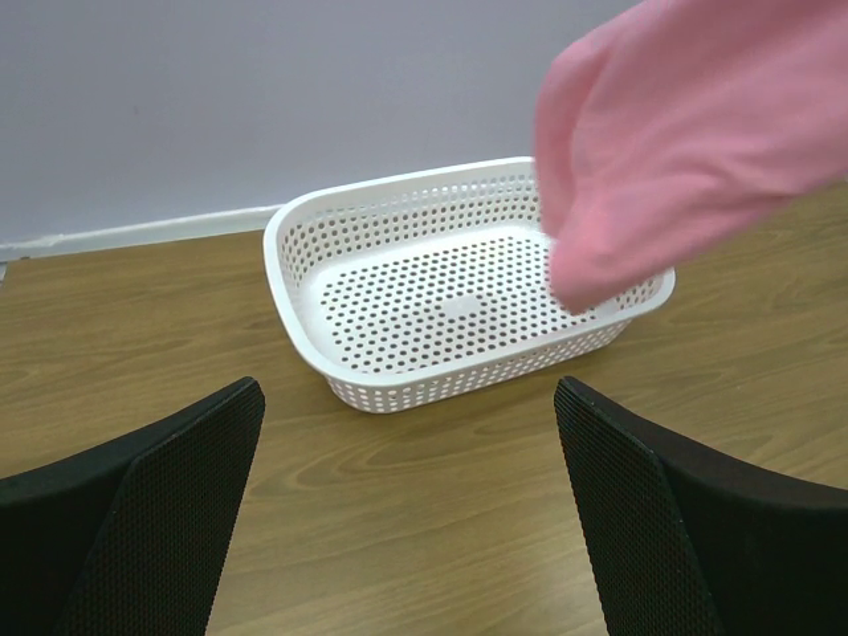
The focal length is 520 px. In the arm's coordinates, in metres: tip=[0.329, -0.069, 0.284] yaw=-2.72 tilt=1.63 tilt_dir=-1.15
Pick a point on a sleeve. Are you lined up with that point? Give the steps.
Sleeve: at (696, 113)
Going straight down, the gripper lands at: (390, 618)
Error right in the picture ≈ 0.123 m
Error up in the picture ≈ 0.132 m
Picture right, in the arm's axes = (cos(yaw), sin(yaw)) = (cos(-2.72), sin(-2.72)) = (-0.912, -0.409)
Picture up, in the arm's axes = (-sin(yaw), cos(yaw)) = (0.409, -0.912)
Move = error right × picture right + error up × picture up = 0.123 × (-0.912, -0.409) + 0.132 × (0.409, -0.912) = (-0.058, -0.171) m
Target = tip + move = (0.329, -0.069) + (-0.058, -0.171) = (0.271, -0.240) m
Length of the move = √((-0.058)² + (-0.171)²) = 0.181 m
Lined up (within 0.02 m)? 0.181 ≥ 0.02, so no
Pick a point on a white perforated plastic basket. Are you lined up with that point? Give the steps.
White perforated plastic basket: at (407, 278)
Going straight down, the gripper lands at: (390, 618)
Error right in the picture ≈ 0.003 m
Error up in the picture ≈ 0.327 m
Picture right, in the arm's axes = (cos(yaw), sin(yaw)) = (cos(-2.72), sin(-2.72)) = (-0.912, -0.409)
Picture up, in the arm's axes = (-sin(yaw), cos(yaw)) = (0.409, -0.912)
Move = error right × picture right + error up × picture up = 0.003 × (-0.912, -0.409) + 0.327 × (0.409, -0.912) = (0.131, -0.299) m
Target = tip + move = (0.329, -0.069) + (0.131, -0.299) = (0.460, -0.368) m
Length of the move = √(0.131² + (-0.299)²) = 0.326 m
Lined up (within 0.02 m)? 0.326 ≥ 0.02, so no
